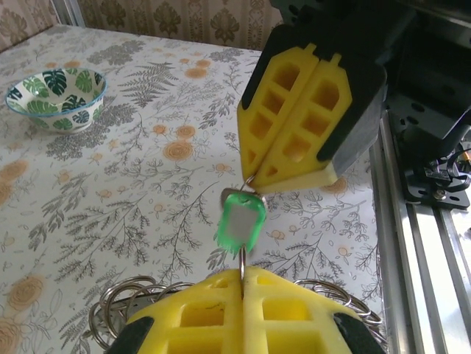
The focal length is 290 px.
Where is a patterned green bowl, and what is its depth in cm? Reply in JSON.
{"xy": [61, 99], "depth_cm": 42.9}
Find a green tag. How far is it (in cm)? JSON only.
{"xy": [244, 212], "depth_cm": 13.7}
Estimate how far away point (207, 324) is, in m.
0.072
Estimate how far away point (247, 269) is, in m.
0.088
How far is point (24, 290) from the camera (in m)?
0.253
